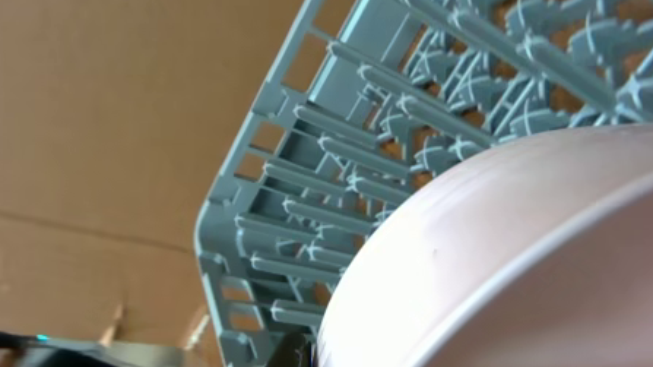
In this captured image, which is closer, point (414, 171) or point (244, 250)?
point (414, 171)

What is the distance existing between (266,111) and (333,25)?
9.1 cm

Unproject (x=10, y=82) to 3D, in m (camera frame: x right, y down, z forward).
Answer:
(-0.270, -0.086, 0.398)

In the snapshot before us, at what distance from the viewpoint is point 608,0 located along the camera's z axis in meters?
0.263

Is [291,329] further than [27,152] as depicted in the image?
No

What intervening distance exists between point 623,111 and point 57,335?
0.575 meters

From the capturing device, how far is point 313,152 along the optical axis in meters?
0.441

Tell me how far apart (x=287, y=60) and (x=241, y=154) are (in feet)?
0.296

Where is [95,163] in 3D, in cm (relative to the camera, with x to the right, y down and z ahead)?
(-22.5, -2.0, 45.7)

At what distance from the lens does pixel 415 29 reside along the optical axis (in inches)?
15.98

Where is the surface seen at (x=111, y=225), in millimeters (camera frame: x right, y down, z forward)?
(-226, 45, 494)

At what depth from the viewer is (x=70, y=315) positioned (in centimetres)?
52.1

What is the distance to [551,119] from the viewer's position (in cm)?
26.5

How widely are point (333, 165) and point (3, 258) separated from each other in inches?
13.43

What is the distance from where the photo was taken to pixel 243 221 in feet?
1.278

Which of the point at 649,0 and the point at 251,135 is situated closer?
the point at 649,0

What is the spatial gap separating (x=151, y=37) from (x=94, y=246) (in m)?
0.228

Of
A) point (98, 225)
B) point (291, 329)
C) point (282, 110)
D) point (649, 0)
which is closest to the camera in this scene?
point (649, 0)

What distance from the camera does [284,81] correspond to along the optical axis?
1.309 feet

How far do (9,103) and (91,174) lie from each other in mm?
94

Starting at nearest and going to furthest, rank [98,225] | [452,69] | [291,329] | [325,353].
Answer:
[325,353]
[452,69]
[291,329]
[98,225]

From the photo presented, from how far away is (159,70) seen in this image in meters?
0.445

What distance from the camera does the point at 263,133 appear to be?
1.369 ft
